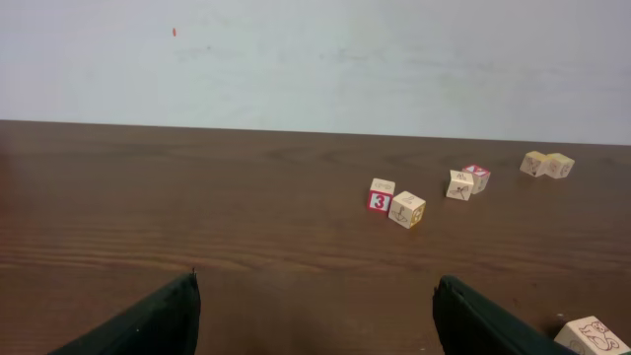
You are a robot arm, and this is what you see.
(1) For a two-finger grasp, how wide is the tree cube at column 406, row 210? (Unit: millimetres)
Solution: Just about 39 millimeters.
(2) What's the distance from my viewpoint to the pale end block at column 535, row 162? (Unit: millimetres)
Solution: I'd estimate 511 millimeters.
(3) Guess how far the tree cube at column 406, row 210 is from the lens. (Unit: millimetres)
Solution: The camera is 379 millimeters from the tree cube at column 406, row 210.
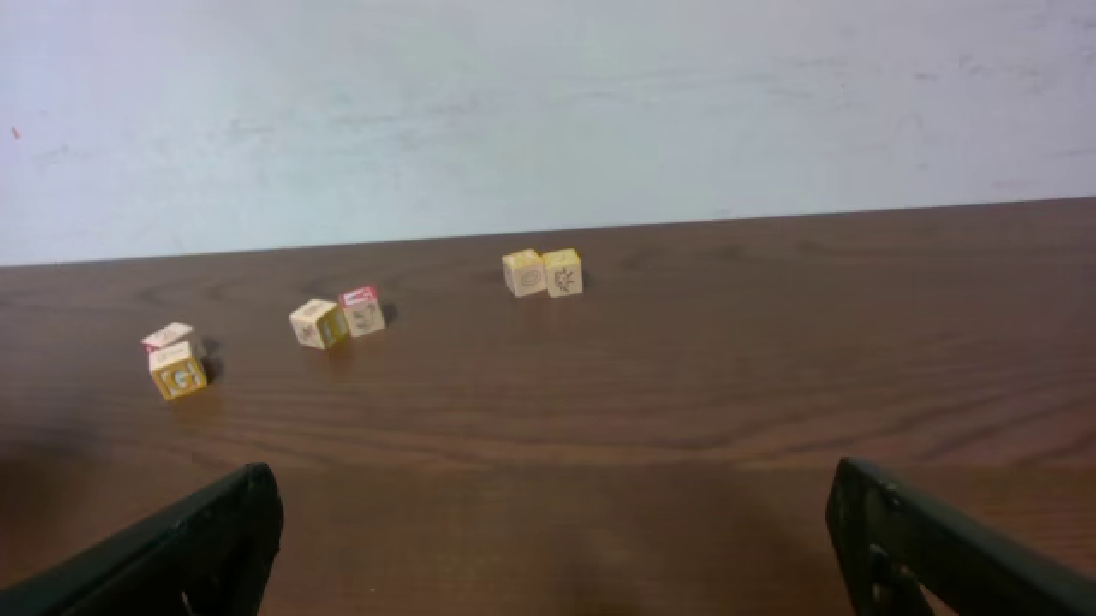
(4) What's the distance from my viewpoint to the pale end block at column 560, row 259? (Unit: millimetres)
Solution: I'd estimate 481 millimeters.
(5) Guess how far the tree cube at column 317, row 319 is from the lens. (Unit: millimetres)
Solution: The camera is 444 millimeters from the tree cube at column 317, row 319.
